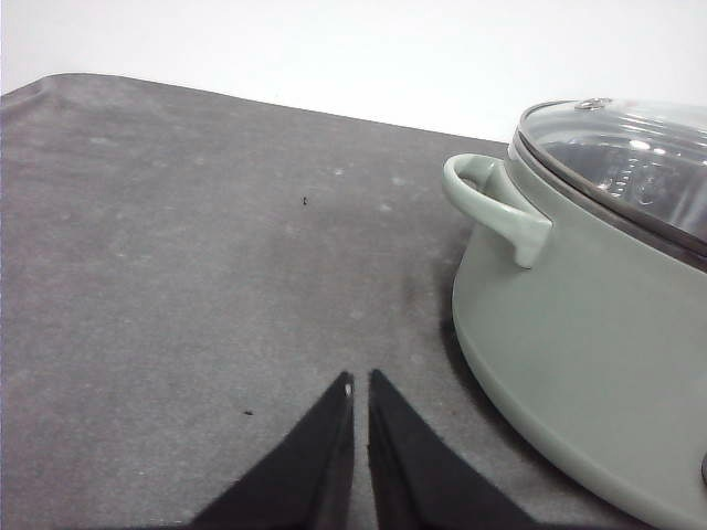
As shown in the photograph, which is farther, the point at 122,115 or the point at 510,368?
the point at 122,115

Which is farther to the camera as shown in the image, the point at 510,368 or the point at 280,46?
the point at 280,46

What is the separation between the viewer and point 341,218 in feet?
1.488

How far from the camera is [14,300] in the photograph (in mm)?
294

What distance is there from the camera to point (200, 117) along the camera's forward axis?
0.607 meters

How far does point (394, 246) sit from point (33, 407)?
273mm

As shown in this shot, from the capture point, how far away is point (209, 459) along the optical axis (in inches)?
9.06

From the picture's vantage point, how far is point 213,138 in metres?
0.558

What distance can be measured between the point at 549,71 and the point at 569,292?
1.895 ft

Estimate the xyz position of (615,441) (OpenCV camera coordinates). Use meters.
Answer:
(0.102, 0.073, 0.208)

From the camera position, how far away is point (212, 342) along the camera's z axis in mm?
293

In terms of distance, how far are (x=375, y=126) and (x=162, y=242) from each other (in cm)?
41.1

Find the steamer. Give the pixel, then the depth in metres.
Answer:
[597,319], 0.204 metres

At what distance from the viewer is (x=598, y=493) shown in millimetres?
229

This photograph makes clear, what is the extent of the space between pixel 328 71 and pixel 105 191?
370 millimetres

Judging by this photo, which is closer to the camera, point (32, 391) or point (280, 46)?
point (32, 391)

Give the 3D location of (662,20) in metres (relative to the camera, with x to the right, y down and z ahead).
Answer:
(0.385, -0.319, 0.657)

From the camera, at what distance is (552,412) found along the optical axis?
0.745ft
